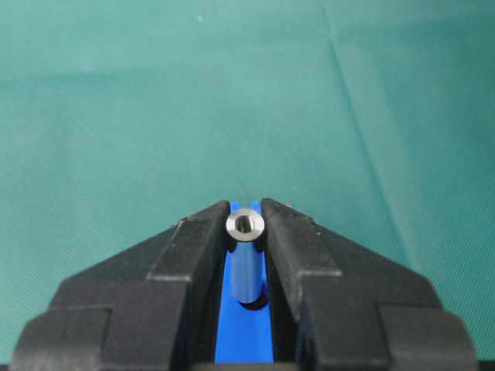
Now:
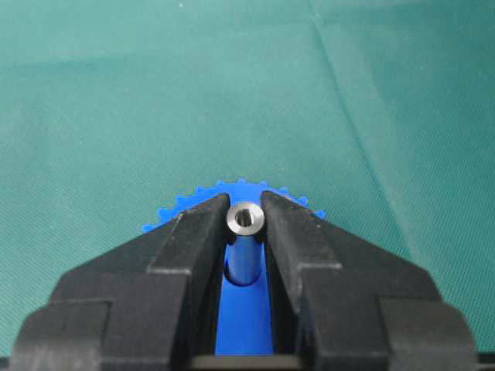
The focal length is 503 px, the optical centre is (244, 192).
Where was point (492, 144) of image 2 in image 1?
out of view
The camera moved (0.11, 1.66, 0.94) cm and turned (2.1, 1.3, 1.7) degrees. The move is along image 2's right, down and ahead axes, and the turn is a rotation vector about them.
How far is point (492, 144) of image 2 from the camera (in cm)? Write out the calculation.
Same point in image 1: out of view, so can't triangulate
Depth by eye ≈ 23.7 cm
